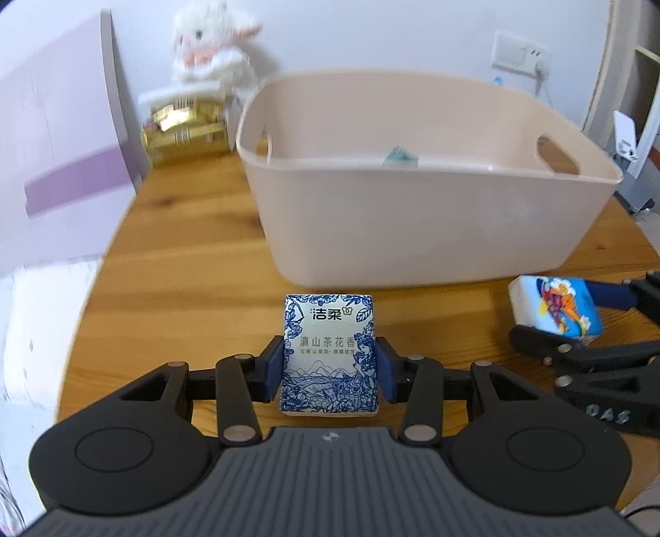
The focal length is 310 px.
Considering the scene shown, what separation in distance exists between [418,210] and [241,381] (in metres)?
0.126

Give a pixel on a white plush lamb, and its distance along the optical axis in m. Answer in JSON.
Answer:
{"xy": [215, 46], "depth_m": 0.367}

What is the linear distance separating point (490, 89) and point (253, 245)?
0.317 metres

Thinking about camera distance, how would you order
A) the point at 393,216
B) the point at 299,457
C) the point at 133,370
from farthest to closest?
1. the point at 133,370
2. the point at 393,216
3. the point at 299,457

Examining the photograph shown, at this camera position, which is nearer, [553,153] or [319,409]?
[319,409]

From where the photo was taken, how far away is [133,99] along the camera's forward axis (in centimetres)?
48.4

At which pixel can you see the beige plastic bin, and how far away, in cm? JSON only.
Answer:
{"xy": [413, 231], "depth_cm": 17.7}

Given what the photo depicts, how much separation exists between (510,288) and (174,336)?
25.5 centimetres

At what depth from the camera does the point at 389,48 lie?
0.492 metres

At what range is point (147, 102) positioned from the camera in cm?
33.4

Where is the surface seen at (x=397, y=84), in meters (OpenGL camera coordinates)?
(0.070, 0.200, -0.281)

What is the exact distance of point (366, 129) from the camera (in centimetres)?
32.0

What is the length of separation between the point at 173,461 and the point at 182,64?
0.542 m

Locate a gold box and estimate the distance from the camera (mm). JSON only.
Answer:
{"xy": [186, 132], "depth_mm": 365}

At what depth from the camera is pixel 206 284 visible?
0.253m

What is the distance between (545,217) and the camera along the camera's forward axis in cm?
16.9

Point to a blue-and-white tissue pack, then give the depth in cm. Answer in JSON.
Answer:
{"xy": [329, 351], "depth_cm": 14.7}

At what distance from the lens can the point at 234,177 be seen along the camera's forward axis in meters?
0.356

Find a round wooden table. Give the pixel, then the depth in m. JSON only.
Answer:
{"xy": [186, 256], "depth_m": 0.275}

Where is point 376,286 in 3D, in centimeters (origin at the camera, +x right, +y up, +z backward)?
(3.4, -1.1, -23.3)

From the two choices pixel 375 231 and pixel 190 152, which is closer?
pixel 375 231

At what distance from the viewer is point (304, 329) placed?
0.503 ft
